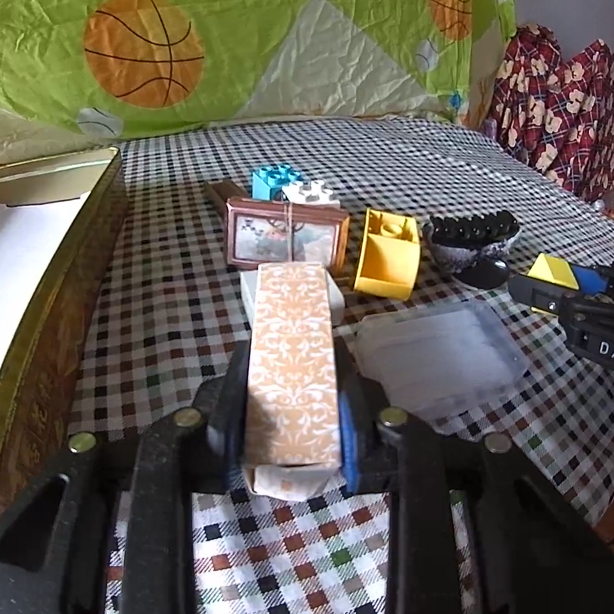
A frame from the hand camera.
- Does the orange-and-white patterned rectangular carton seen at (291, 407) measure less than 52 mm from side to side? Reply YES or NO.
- YES
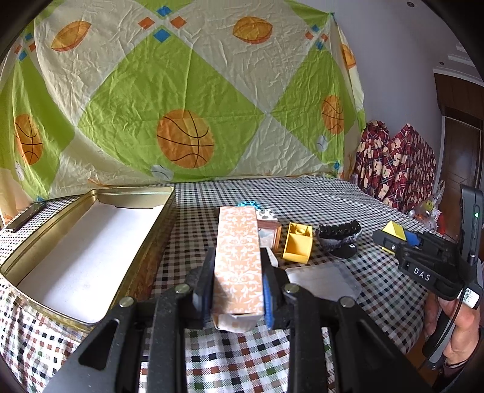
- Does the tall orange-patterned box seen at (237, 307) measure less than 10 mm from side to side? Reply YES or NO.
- NO
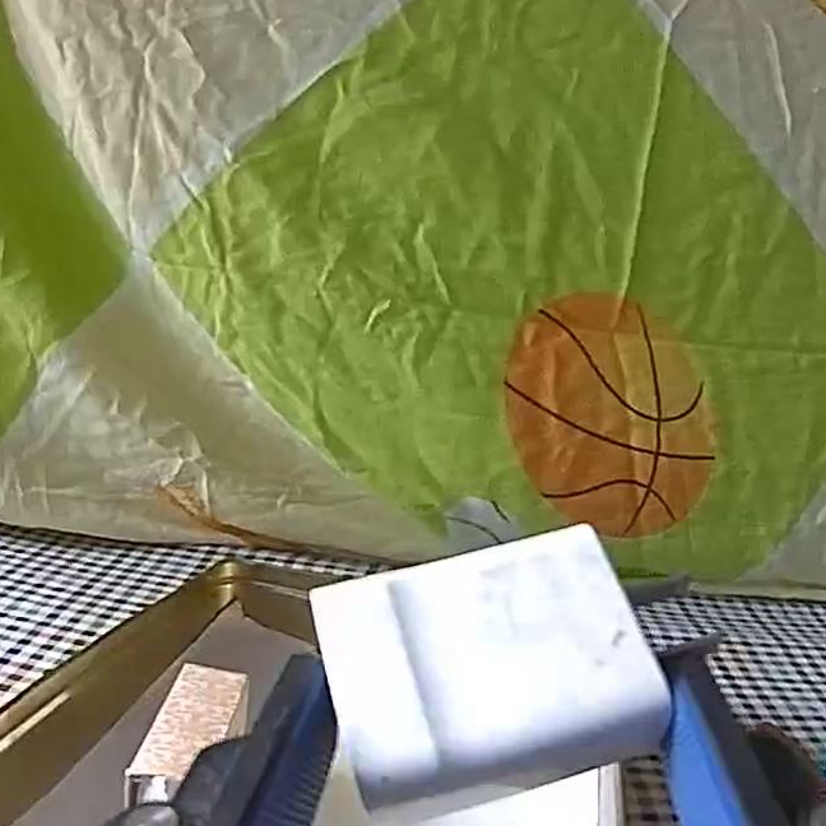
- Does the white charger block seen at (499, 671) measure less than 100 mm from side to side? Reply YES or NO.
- YES
